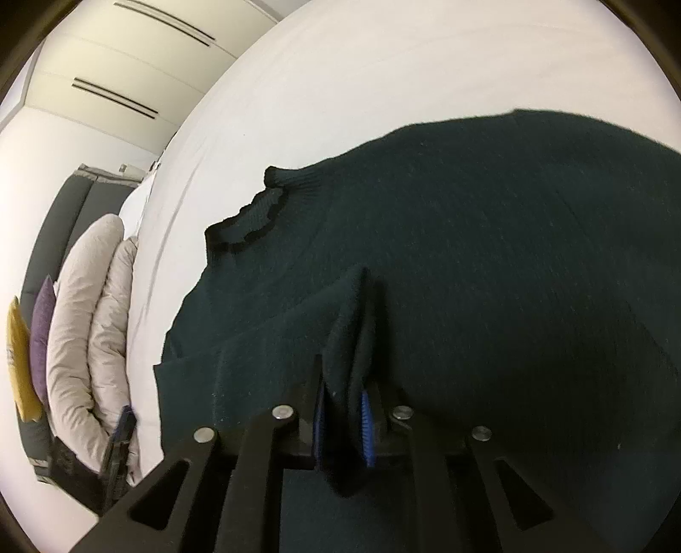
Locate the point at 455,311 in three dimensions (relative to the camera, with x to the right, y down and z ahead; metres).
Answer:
(0.049, 0.008, 0.109)

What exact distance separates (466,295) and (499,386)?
43 mm

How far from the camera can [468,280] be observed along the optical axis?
10.9cm

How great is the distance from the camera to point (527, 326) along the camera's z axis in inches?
3.54

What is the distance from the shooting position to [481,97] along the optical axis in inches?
4.84

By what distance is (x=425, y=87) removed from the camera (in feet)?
0.498

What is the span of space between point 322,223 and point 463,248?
0.308 ft

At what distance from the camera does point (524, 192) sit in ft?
0.326

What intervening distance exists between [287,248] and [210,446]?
0.146 metres

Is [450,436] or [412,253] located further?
[412,253]

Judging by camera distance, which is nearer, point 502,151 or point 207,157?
point 502,151

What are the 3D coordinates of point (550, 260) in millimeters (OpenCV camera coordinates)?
(90, -15, 88)

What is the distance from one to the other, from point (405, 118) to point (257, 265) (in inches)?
6.40

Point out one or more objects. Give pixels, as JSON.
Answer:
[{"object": "yellow cushion", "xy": [19, 361]}, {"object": "purple cushion", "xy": [42, 331]}]

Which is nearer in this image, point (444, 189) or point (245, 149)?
point (444, 189)

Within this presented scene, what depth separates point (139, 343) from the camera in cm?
51.3

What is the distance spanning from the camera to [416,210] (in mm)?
132

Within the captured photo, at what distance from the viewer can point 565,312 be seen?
3.20 inches
